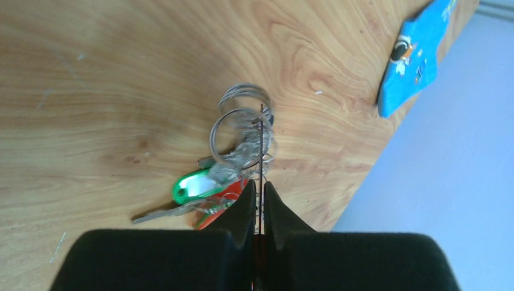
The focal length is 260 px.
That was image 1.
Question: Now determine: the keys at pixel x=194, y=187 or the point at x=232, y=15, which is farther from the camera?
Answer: the keys at pixel x=194, y=187

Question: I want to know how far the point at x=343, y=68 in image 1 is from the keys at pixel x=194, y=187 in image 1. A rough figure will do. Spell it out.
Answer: one hundred ninety-six millimetres

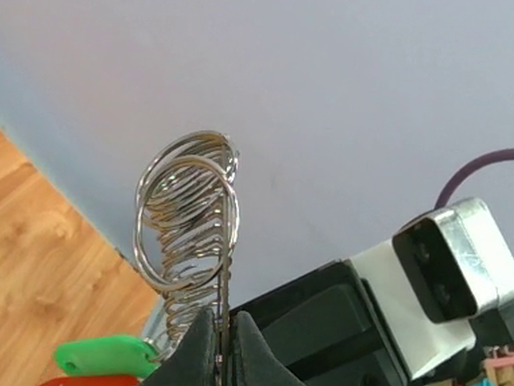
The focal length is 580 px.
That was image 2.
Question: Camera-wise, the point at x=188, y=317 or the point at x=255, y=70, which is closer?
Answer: the point at x=188, y=317

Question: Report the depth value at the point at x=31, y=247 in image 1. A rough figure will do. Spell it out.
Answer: one hundred thirty-one millimetres

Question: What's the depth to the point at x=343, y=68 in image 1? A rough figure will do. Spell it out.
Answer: two hundred seventy-seven millimetres

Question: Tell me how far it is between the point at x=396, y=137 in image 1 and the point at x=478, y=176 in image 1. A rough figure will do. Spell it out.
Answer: two hundred eight millimetres

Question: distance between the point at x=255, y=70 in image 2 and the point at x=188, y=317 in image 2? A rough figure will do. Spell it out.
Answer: five hundred sixty-five millimetres

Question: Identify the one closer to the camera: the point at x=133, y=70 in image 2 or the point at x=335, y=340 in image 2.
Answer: the point at x=335, y=340 in image 2

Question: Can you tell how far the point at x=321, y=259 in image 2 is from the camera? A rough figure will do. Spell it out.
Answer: eight hundred twenty-five millimetres

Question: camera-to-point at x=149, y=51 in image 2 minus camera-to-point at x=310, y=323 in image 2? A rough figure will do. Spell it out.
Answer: four hundred ninety-one millimetres

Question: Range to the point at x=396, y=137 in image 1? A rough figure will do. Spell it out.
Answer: seven hundred thirty-nine millimetres

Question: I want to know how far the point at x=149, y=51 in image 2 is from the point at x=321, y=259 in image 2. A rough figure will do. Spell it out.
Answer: three hundred sixty-two millimetres

